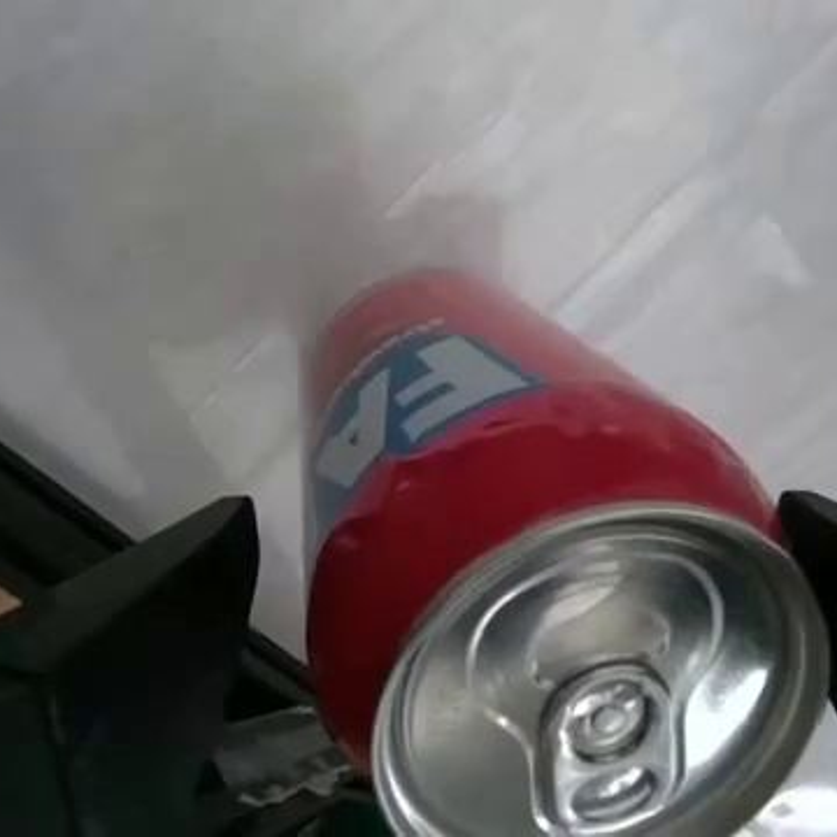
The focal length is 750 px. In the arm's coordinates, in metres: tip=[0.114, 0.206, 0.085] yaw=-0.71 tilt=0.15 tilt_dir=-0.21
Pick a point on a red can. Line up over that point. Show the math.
Red can: pixel (417, 503)
Spot straight below the gripper: (514, 543)
Error right in the picture ≈ -0.015 m
Error up in the picture ≈ 0.010 m
Picture right, in the arm's axes = (cos(yaw), sin(yaw)) = (cos(-0.71), sin(-0.71)) = (0.758, -0.652)
Picture up, in the arm's axes = (-sin(yaw), cos(yaw)) = (0.652, 0.758)
Move = error right × picture right + error up × picture up = -0.015 × (0.758, -0.652) + 0.010 × (0.652, 0.758) = (-0.005, 0.017) m
New position = tip + move = (0.114, 0.206) + (-0.005, 0.017) = (0.109, 0.223) m
Length of the move = √((-0.005)² + 0.017²) = 0.018 m
Lined up before the move (within 0.02 m)? 0.018 < 0.02, so yes
